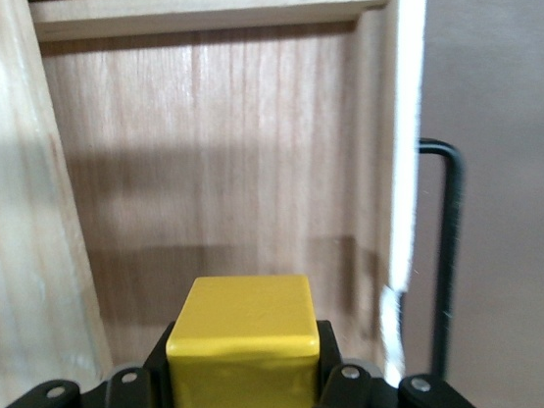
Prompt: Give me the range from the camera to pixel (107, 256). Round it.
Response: 24 centimeters.

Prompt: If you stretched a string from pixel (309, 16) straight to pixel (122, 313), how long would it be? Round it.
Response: 21 centimeters.

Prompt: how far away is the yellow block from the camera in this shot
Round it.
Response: 12 centimeters.

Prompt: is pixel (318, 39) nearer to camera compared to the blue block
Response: Can't see any blue block.

